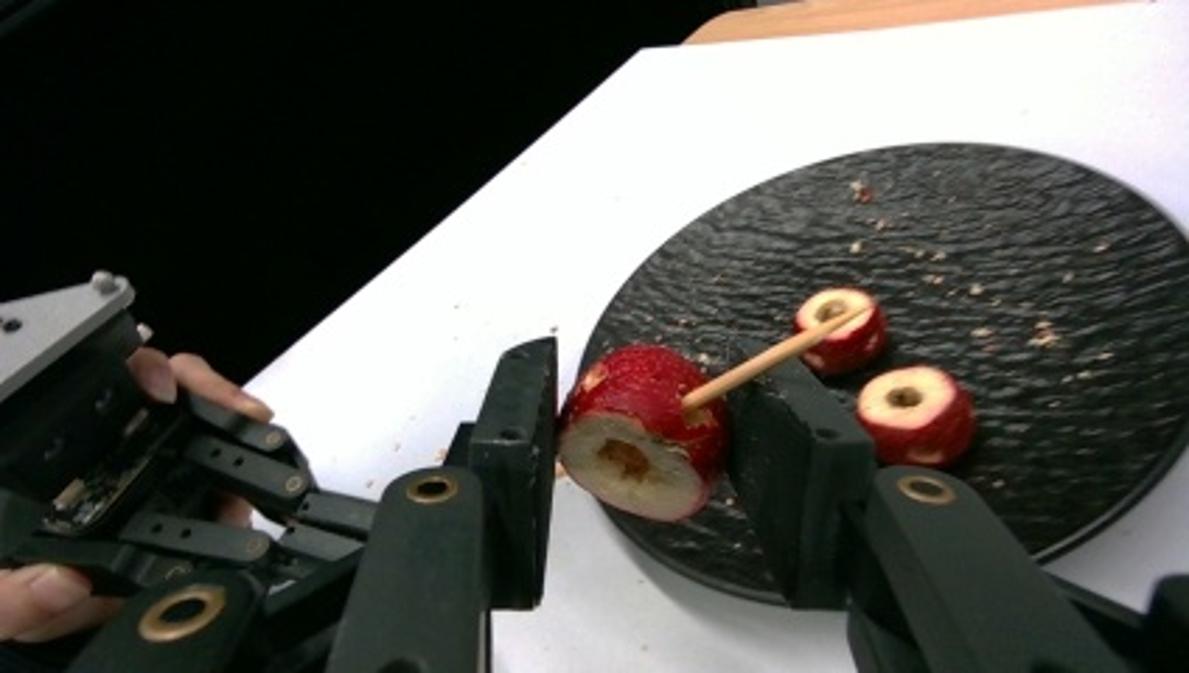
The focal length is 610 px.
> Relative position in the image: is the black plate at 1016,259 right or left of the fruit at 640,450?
right
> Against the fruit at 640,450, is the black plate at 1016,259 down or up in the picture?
up
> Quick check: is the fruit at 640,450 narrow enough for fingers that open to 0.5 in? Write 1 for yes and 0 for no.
0
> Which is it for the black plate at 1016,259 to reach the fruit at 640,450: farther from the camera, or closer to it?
closer
